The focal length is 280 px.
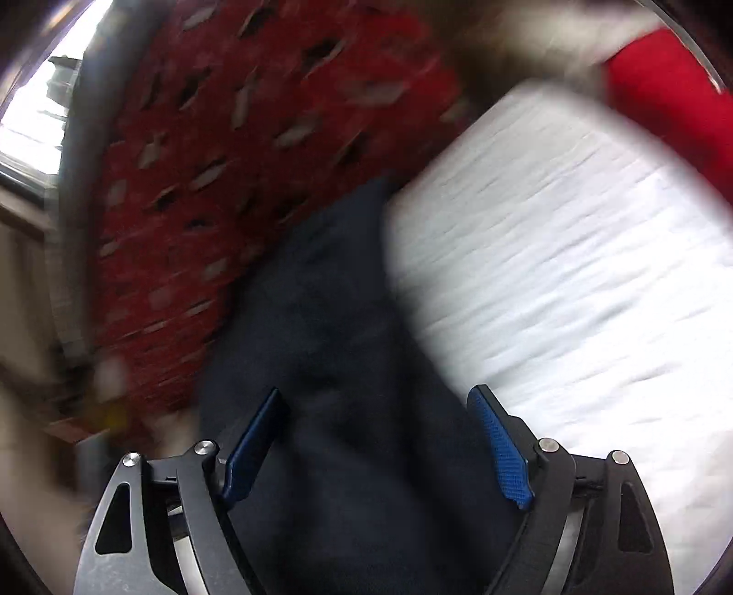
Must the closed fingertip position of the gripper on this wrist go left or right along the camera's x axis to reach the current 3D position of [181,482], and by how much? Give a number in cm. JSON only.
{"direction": "left", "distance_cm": 5.2}

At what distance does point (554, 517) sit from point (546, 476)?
0.016m

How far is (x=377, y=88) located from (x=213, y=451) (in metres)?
0.268

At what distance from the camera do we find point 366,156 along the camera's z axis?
23.1 centimetres

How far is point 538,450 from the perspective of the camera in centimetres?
6.6

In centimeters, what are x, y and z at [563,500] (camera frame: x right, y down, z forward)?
(4.8, 4.6, 4.5)

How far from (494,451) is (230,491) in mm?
87

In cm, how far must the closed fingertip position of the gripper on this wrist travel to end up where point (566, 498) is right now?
9.7

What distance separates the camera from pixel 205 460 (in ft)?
0.212

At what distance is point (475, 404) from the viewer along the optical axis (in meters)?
0.105

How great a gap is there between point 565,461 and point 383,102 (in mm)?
270

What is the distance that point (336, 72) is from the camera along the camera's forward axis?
0.165 m

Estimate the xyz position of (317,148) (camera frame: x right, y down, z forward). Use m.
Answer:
(-0.046, -0.145, 0.216)

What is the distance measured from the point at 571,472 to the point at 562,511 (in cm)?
1.6

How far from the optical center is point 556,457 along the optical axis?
0.061m

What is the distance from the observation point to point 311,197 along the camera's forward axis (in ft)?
0.824

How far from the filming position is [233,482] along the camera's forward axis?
0.063m

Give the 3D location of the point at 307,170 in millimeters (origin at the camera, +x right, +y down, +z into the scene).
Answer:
(-57, -130, 230)

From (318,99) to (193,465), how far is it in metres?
0.252

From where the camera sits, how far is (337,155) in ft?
0.741
